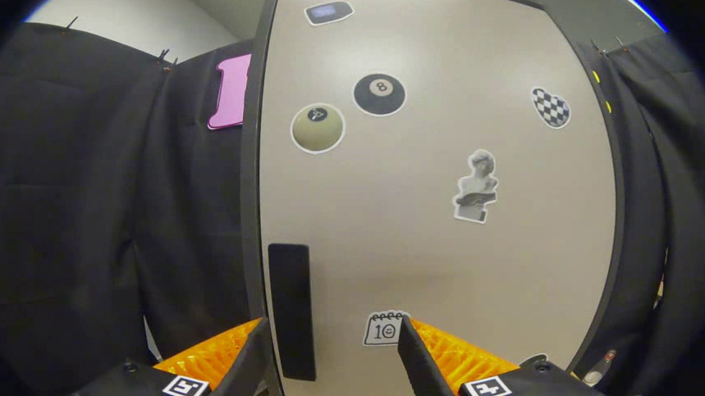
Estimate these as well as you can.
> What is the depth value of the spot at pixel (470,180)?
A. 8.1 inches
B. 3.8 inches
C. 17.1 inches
A. 8.1 inches
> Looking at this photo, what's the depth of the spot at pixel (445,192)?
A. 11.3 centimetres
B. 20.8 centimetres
B. 20.8 centimetres
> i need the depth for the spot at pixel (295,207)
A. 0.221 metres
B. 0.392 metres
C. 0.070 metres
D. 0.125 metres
A. 0.221 metres
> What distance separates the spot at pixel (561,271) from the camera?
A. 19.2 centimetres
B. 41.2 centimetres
A. 19.2 centimetres
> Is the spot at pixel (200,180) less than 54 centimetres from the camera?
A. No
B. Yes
A. No
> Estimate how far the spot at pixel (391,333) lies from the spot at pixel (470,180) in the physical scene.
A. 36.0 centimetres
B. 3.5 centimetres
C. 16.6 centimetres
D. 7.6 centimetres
C. 16.6 centimetres
